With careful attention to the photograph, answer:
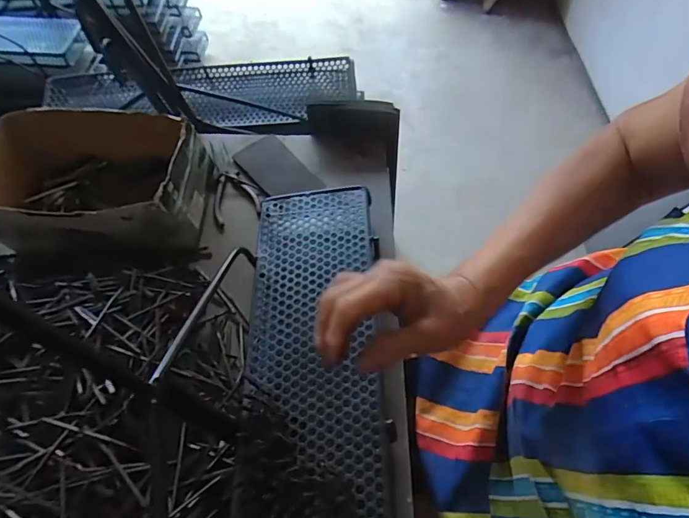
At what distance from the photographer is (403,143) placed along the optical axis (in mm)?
1496

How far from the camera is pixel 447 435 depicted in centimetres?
46.4

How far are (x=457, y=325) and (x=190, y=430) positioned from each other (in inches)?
12.37

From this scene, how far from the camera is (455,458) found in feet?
1.448

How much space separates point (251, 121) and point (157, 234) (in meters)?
0.365

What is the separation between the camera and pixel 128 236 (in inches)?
23.87

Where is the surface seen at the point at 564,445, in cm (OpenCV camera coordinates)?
(17.0, 14.4, 31.2)

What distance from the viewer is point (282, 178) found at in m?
0.703

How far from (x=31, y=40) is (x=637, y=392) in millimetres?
1655

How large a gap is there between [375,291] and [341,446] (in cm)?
19.1

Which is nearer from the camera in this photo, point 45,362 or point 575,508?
point 575,508

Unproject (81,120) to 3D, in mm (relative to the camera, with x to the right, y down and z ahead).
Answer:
(-388, -206, 655)

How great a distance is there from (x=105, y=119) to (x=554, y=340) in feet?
2.213

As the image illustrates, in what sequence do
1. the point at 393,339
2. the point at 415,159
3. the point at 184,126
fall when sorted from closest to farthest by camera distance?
the point at 393,339
the point at 184,126
the point at 415,159

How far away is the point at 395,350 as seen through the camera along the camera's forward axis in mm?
291

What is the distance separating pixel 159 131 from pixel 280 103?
292 mm

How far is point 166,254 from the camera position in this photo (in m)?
0.658

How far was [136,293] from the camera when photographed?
516mm

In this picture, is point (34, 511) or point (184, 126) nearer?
point (34, 511)

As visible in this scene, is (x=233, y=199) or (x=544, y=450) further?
(x=233, y=199)

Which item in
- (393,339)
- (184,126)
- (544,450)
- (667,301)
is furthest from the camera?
(184,126)

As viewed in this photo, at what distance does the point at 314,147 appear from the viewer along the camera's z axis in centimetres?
75.2

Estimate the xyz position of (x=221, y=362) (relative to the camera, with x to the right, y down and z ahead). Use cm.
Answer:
(-15.0, 12.8, 53.1)
